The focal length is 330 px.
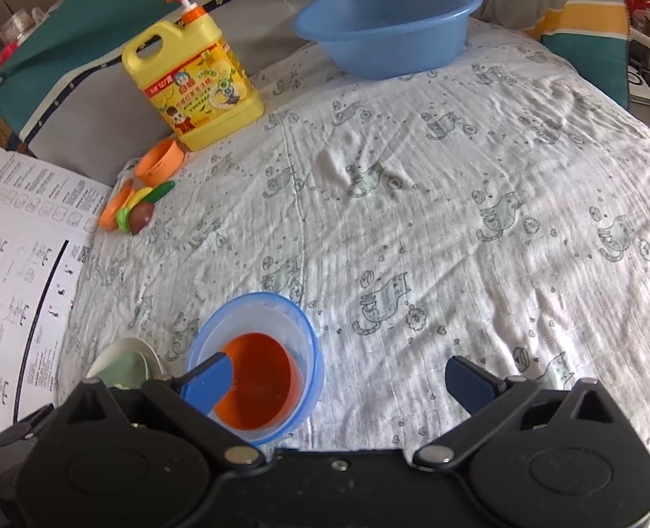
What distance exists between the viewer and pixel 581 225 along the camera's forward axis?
193 millimetres

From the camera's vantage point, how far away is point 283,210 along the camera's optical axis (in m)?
0.333

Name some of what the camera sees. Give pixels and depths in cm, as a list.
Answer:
- cat-print cloth (414,207): 26.5 cm

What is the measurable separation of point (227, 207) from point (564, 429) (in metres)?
0.375

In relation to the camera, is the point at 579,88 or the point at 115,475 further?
the point at 579,88

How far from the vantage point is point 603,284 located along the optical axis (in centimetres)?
16.7

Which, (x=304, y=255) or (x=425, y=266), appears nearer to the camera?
(x=425, y=266)

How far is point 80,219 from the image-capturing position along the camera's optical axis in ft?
1.952

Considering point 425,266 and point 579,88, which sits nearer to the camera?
point 425,266

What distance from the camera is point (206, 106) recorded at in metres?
0.436

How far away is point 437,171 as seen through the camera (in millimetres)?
278

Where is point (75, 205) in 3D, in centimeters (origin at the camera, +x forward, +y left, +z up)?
(60.3, 58.3, 14.4)

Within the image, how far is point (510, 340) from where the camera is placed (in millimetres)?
179

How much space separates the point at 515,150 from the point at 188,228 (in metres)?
0.375

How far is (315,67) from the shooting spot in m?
0.479

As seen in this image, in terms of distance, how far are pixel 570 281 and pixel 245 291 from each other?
0.861 feet

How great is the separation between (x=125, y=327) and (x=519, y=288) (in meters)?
0.405

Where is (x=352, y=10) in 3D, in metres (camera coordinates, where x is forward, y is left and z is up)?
(0.445, -0.041, 0.438)
